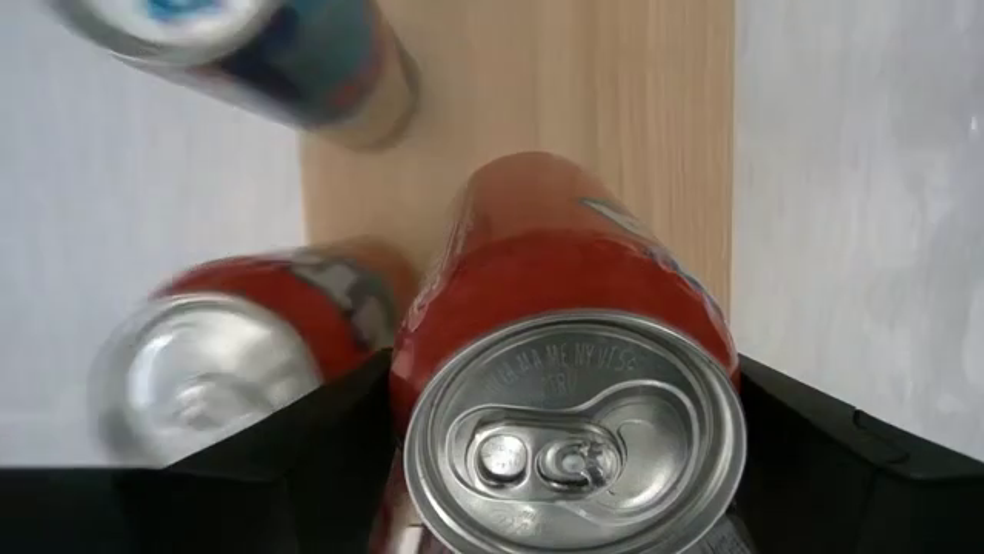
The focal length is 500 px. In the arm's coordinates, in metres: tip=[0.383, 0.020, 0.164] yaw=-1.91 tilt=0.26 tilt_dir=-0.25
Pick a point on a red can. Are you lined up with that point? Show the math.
Red can: pixel (561, 377)
Where the gripper would land: (542, 369)
Gap right in the picture ≈ 0.000 m
Gap up in the picture ≈ 0.009 m
Picture right, in the arm's axes = (cos(yaw), sin(yaw)) = (cos(-1.91), sin(-1.91)) = (-0.333, -0.943)
Picture up, in the arm's axes = (-sin(yaw), cos(yaw)) = (0.943, -0.333)
Move = gap right × picture right + gap up × picture up = 0.000 × (-0.333, -0.943) + 0.009 × (0.943, -0.333) = (0.008, -0.003) m
Target = tip + move = (0.383, 0.020) + (0.008, -0.003) = (0.391, 0.017) m
Length of the move = √(0.008² + (-0.003)²) = 0.009 m
Lined up (within 0.02 m)? 0.009 < 0.02, so yes
